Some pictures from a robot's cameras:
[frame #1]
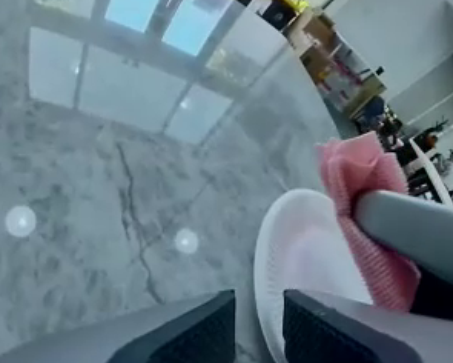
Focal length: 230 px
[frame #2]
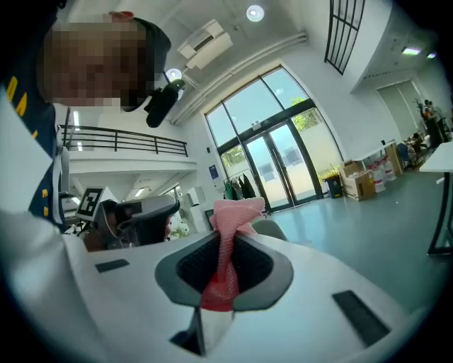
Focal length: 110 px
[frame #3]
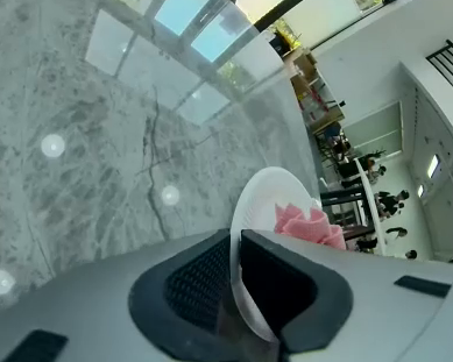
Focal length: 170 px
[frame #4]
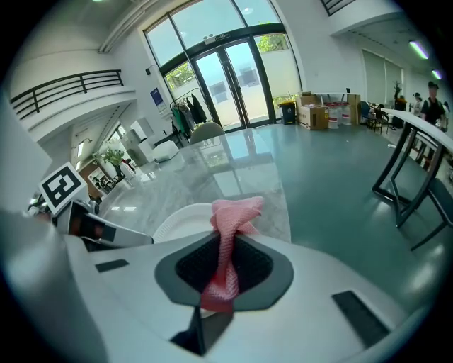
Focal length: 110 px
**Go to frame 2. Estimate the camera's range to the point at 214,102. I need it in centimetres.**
About 367.7 cm.

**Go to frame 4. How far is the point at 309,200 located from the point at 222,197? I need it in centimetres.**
Best guess: 110.1 cm.

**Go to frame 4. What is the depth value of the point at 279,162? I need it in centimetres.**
Estimated at 148.1 cm.

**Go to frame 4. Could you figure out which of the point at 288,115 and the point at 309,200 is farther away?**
The point at 288,115 is the farther one.

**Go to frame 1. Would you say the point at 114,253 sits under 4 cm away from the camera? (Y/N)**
N

